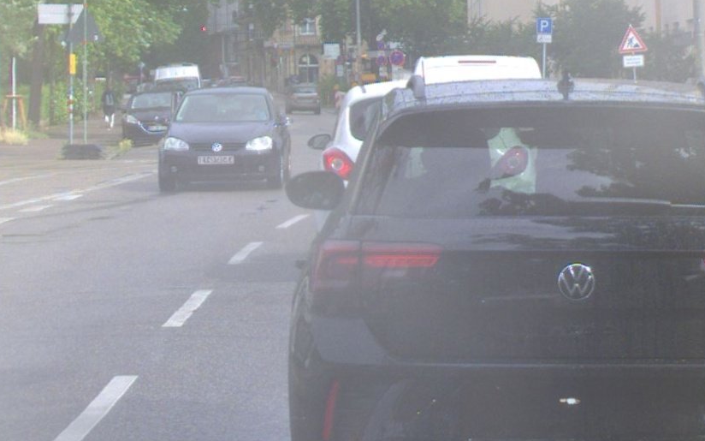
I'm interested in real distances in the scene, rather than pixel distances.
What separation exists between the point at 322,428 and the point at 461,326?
1.68 feet

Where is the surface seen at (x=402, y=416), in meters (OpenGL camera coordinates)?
(0.15, -0.58, -8.80)

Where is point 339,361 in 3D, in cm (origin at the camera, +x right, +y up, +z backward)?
(-4, -42, -879)

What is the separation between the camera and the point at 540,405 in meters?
8.73

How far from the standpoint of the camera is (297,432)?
8.85 metres

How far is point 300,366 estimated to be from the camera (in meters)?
8.76

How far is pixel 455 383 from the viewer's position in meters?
8.74

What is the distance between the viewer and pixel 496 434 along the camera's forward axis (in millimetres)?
8691

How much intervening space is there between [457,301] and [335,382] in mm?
436

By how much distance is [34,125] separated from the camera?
77.6 m

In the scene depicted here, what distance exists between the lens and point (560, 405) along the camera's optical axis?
8.74 meters

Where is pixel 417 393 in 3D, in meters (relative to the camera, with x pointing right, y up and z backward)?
(0.19, -0.51, -8.76)

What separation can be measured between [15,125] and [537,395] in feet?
231

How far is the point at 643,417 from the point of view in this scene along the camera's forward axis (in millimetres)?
8713

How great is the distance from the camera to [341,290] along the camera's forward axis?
28.9ft

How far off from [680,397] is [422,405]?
77cm
